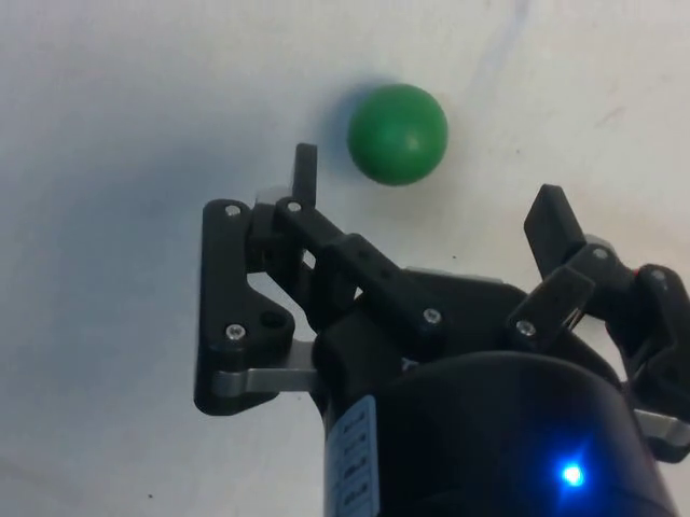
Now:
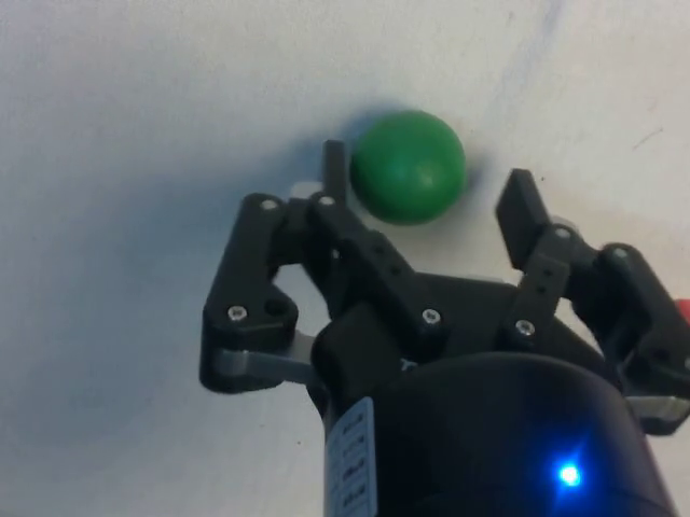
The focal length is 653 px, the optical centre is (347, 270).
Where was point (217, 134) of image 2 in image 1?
[230, 106]
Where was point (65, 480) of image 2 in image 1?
[85, 430]
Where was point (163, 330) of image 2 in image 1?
[178, 287]
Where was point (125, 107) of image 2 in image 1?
[150, 81]
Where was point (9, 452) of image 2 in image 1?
[35, 402]
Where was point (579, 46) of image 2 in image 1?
[548, 32]
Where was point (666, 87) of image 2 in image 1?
[627, 70]
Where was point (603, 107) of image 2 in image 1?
[571, 87]
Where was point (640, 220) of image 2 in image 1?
[607, 192]
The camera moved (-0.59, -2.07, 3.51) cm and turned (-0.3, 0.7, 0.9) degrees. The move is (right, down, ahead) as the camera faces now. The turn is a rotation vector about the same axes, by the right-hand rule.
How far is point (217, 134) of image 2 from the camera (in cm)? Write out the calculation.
Match in image 1: (230, 106)
Lens distortion: small
Corrected for the turn = (230, 106) rotated by (0.3, -0.7, -0.9) degrees = (219, 104)
Shift in y = 104 − 134 = -30 px
Pixels from centre = 104 − 270 = -166 px
Depth = (focal length × move down − pixels from centre × move ahead) / shift = (653 × (-2.07) − (-166) × 3.51) / (-30) = (-1351.71 − (-582.66)) / (-30) = -769.05 / (-30) = 25.6 cm
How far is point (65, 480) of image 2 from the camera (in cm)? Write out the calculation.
Match in image 1: (85, 430)
Lens distortion: small
Corrected for the turn = (85, 430) rotated by (0.3, -0.7, -0.9) degrees = (79, 431)
Shift in y = 431 − 480 = -49 px
Pixels from centre = 431 − 270 = 161 px
Depth = (focal length × move down − pixels from centre × move ahead) / shift = (653 × (-2.07) − 161 × 3.51) / (-49) = (-1351.71 − 565.11) / (-49) = -1916.82 / (-49) = 39.1 cm
